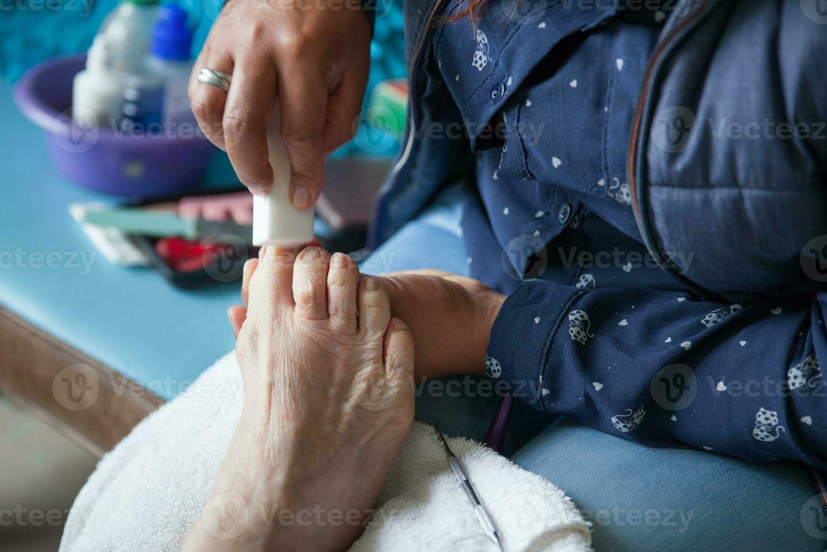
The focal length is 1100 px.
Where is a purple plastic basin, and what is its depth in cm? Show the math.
Location: (107, 143)
Edge pixels: (14, 90), (196, 183)
Size in the image = √((196 - 14)² + (183 - 90)²) = 204 px
True size ≈ 20.1 cm
Distance = focal length · true size / size in the image = 1100 · 20.1 / 204 = 108.4 cm
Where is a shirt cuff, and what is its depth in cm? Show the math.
Location: (527, 338)
Edge pixels: (512, 396), (543, 281)
Size in the image = √((543 - 512)² + (396 - 281)²) = 119 px
True size ≈ 7.4 cm
Distance = focal length · true size / size in the image = 1100 · 7.4 / 119 = 68.4 cm
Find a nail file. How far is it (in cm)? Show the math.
Location: (278, 202)
Edge pixels: (273, 114), (283, 246)
Size in the image = √((283 - 273)² + (246 - 114)²) = 132 px
True size ≈ 8.4 cm
Distance = focal length · true size / size in the image = 1100 · 8.4 / 132 = 70.0 cm
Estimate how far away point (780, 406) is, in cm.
61.5
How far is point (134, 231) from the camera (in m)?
1.007
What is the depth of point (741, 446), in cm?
63.3
